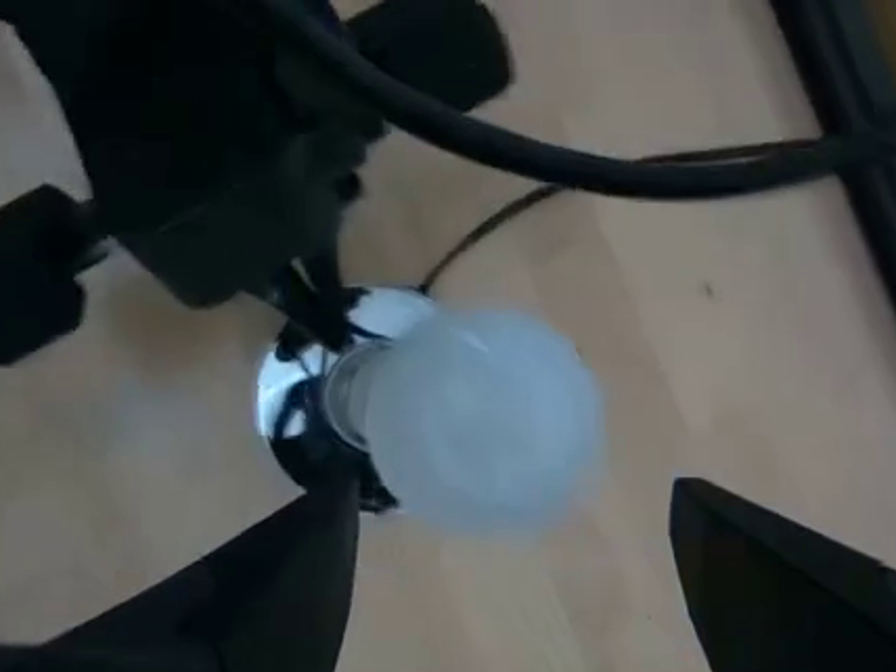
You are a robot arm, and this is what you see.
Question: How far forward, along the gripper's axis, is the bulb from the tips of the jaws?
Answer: Around 1.9 inches

